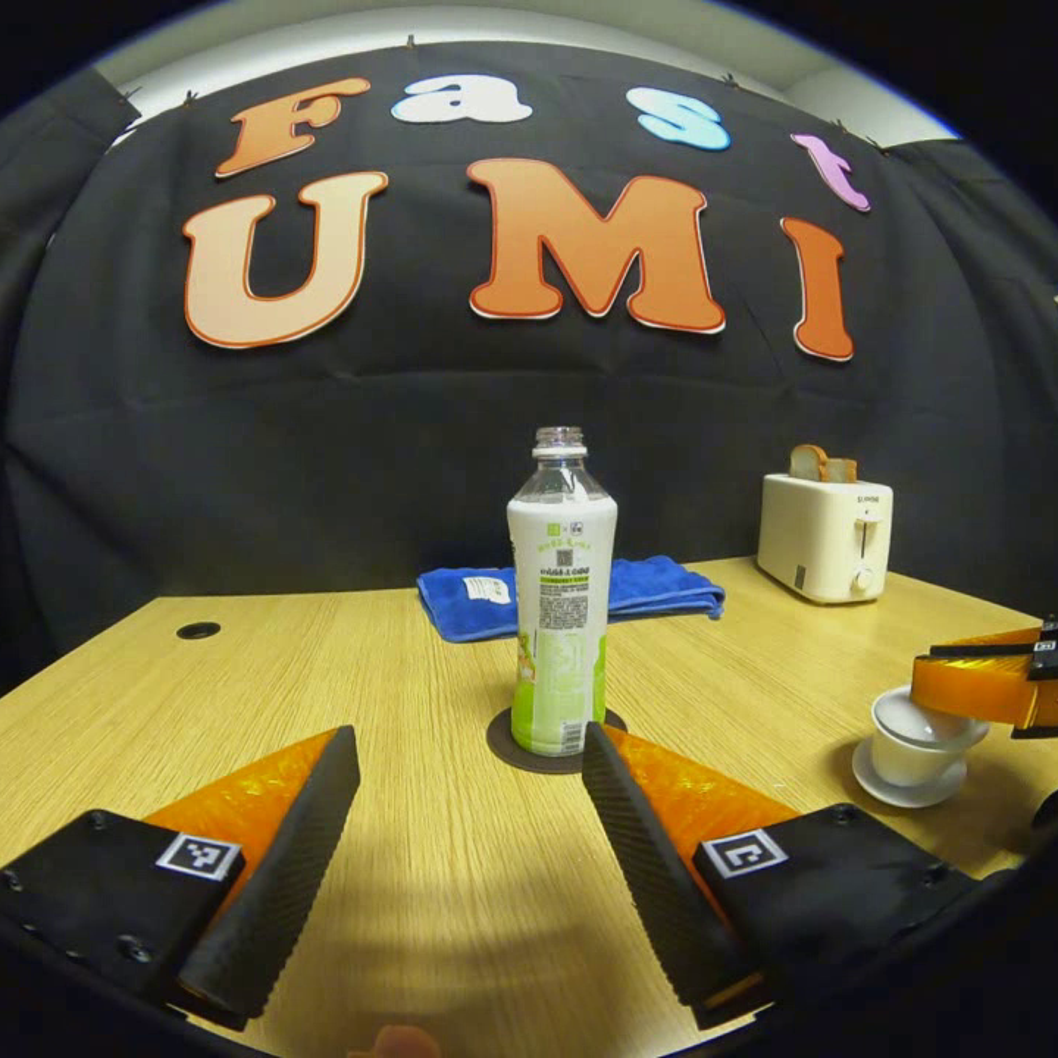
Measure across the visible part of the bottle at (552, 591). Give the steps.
Physical size ~ 5.1 cm
Edges: (517, 591), (609, 591)
Size in pixels = 609 - 517 = 92 px
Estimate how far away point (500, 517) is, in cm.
64.3
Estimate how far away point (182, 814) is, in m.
0.08
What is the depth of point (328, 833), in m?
0.10
